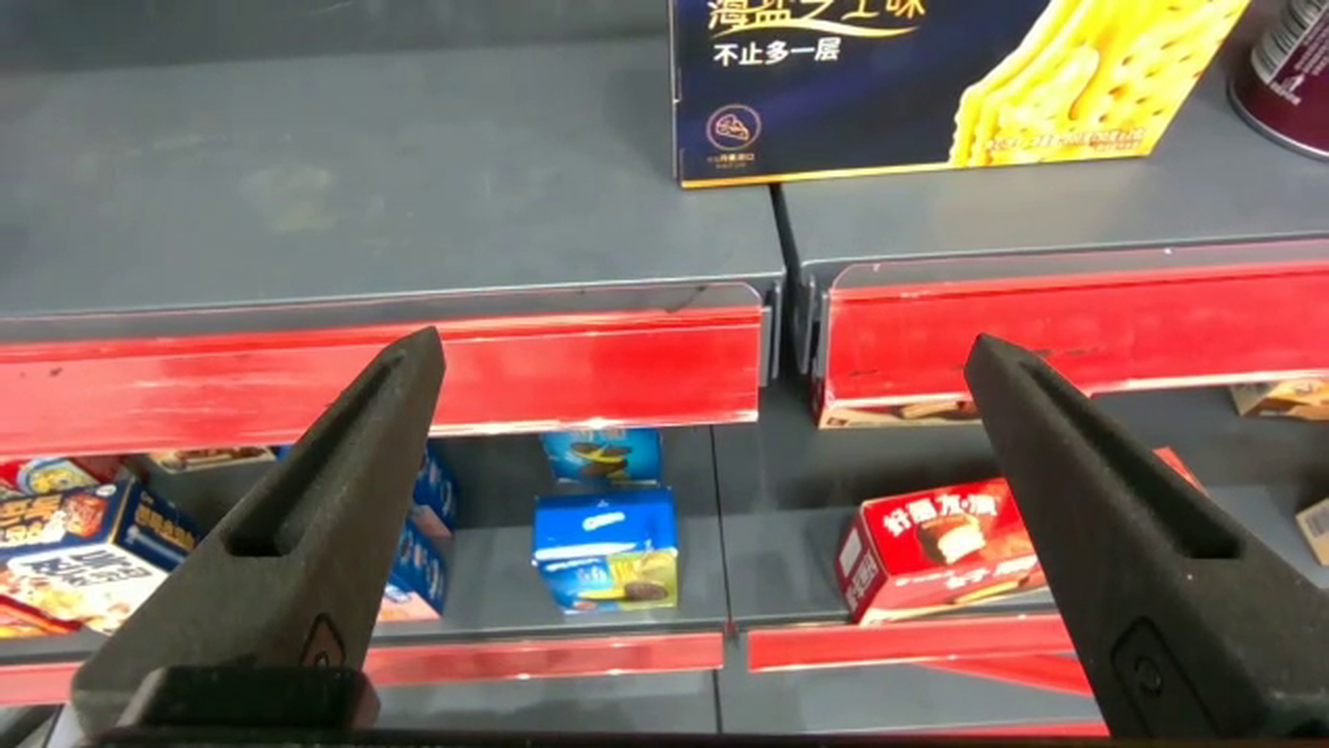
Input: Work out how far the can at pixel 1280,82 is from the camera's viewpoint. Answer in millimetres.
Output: Depth: 221 mm.
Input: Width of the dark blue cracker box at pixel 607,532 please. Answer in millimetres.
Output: Somewhere near 94 mm.
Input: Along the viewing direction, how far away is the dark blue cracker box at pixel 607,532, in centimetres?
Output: 45.3 cm.
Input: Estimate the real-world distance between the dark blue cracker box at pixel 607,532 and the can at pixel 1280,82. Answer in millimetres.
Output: My estimate is 390 mm.
